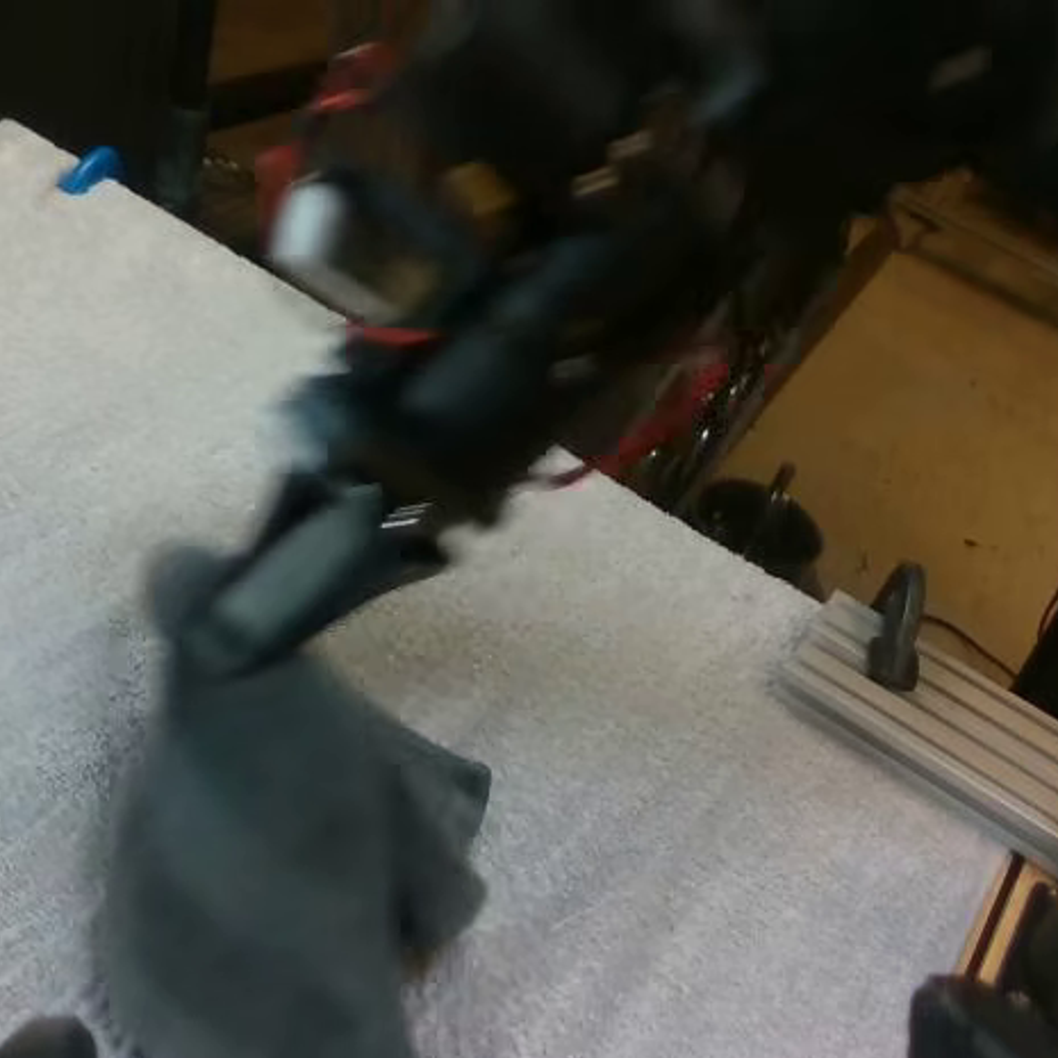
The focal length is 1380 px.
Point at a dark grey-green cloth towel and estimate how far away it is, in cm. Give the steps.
Position in the image: (296, 831)
Endpoints: (117, 829), (453, 936)
Span in pixels = √((453 − 117)² + (936 − 829)²) = 353 px
True span ≈ 11.3 cm
Distance from the camera = focal length × true span / span in pixels = 1380 × 11.3 / 353 = 44.2 cm
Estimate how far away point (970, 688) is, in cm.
59.1
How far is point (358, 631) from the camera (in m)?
0.532
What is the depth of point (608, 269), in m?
0.333
